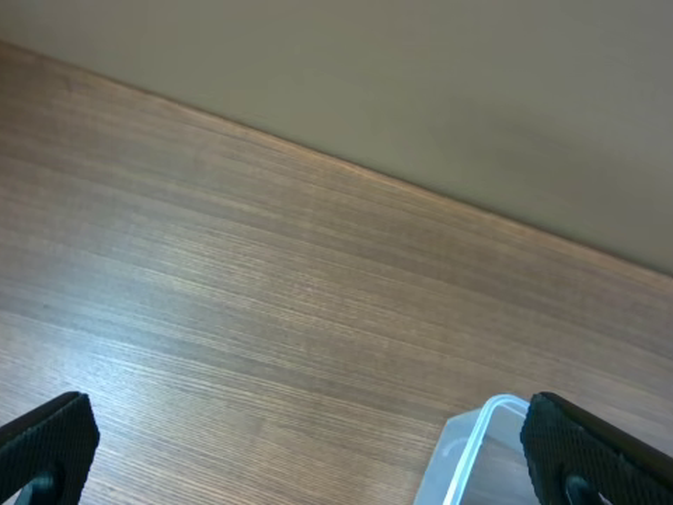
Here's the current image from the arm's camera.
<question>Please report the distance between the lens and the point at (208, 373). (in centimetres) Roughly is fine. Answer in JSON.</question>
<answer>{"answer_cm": 40}</answer>
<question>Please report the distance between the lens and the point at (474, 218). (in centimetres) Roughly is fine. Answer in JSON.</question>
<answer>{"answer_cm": 51}</answer>
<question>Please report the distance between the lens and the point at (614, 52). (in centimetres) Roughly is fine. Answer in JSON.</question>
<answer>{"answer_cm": 32}</answer>
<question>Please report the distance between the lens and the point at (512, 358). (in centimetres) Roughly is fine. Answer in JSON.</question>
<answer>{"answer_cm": 45}</answer>
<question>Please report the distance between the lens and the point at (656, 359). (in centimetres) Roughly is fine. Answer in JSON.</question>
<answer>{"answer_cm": 48}</answer>
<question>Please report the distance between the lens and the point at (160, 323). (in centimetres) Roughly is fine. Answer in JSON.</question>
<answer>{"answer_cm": 41}</answer>
